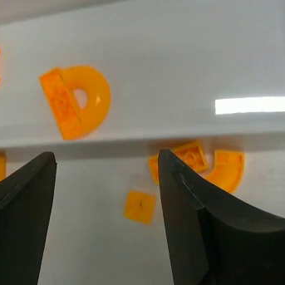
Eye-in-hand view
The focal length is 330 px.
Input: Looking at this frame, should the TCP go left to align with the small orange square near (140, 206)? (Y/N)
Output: N
